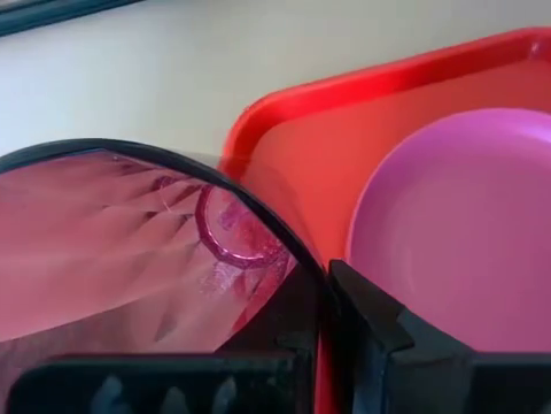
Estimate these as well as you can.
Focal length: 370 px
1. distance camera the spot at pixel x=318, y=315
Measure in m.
around 0.076 metres
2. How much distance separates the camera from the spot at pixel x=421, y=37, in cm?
around 37.0 centimetres
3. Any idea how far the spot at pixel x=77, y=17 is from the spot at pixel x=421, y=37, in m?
around 0.373 metres
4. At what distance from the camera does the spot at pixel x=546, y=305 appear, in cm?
around 28.2 centimetres
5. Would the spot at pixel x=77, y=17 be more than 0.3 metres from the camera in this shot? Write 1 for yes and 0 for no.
1
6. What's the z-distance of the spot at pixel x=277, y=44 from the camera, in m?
around 0.385 metres
